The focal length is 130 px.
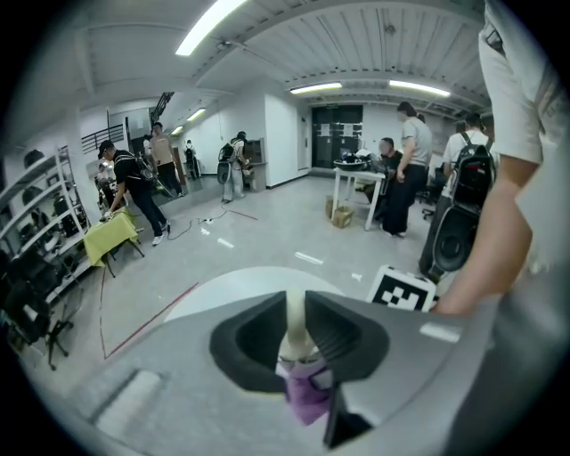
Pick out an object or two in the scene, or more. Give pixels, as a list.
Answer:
- yellow-green covered table (110, 232)

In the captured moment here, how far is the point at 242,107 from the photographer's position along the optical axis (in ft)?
8.650

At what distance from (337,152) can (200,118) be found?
16.254 feet

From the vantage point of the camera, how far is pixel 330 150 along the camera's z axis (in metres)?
4.359

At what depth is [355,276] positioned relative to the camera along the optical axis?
1.157m

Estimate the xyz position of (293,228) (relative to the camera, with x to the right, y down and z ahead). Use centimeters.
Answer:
(2.6, 4.8, 185.1)

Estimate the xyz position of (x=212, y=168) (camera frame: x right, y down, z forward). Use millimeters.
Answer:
(-2852, -2029, 4227)

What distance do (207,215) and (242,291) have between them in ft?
7.852

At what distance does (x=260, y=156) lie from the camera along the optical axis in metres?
3.029

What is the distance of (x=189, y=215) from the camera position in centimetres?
222.6

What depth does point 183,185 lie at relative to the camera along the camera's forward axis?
335.2cm

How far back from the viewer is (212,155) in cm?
391.2

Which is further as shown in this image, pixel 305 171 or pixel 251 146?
pixel 305 171

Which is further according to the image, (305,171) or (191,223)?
(305,171)

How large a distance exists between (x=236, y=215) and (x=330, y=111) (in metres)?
4.592

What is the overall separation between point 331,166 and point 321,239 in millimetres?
3896

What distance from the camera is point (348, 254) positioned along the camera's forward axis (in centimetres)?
141.4

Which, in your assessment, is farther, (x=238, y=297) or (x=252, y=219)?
(x=252, y=219)
